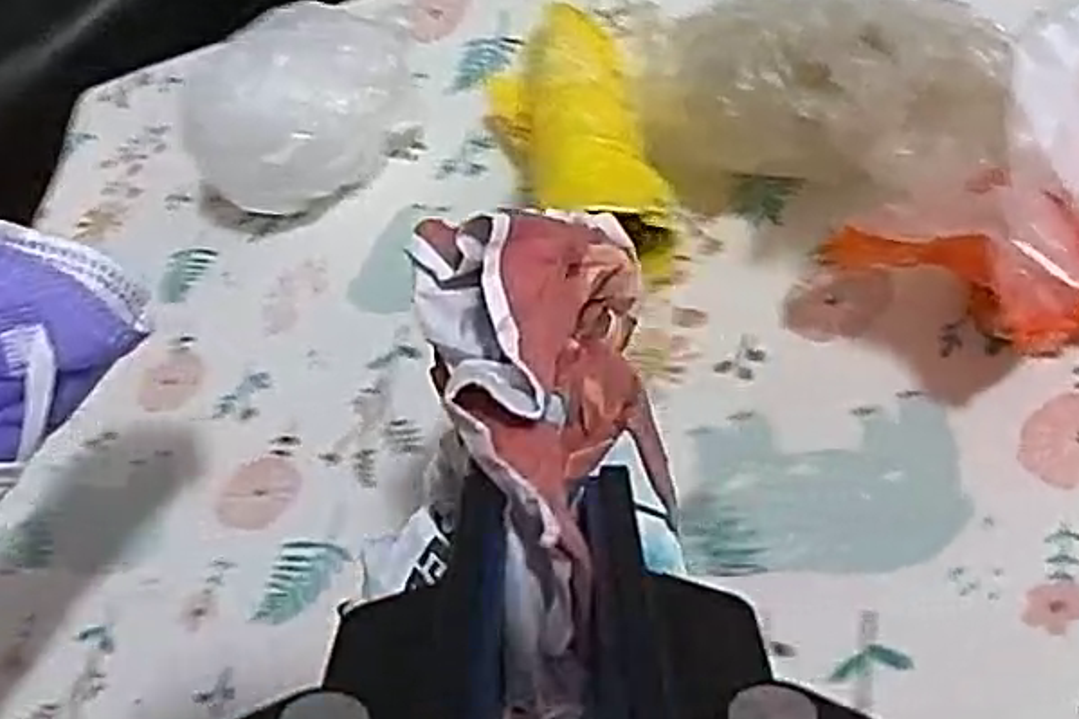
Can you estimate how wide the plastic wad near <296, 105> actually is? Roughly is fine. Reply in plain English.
It measures about 72 millimetres.
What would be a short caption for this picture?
Gripper holding a crumpled wrapper
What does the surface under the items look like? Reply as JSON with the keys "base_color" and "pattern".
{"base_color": "white", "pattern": "pastel leaves, flowers and animal-like shapes"}
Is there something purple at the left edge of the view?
Yes, a purple item with white trim is partly visible there.
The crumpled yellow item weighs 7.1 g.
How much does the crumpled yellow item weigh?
The crumpled yellow item weighs 7.1 g.
